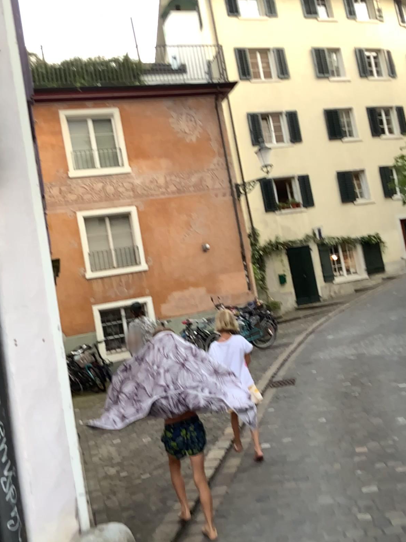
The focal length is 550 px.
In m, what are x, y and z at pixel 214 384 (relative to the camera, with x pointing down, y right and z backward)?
(0.67, 0.06, -3.24)

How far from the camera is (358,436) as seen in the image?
4.65 m

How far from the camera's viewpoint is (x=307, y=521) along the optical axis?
327 cm

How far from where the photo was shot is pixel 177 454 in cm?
329

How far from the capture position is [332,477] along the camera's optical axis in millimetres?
3875

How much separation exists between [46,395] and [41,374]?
0.09 m

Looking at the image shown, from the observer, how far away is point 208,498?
3811 millimetres

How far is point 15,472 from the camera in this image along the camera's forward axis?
220 centimetres

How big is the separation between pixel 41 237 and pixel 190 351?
1.37 m

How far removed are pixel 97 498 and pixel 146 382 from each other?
4.84ft

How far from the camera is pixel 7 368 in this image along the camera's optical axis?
7.35 ft

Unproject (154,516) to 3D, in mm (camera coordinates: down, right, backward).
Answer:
(1634, -322, -3627)

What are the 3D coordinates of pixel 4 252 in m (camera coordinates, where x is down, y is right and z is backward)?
(-0.08, -0.84, -2.31)

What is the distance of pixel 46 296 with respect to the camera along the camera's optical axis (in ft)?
7.76

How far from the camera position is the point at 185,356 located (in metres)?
3.35
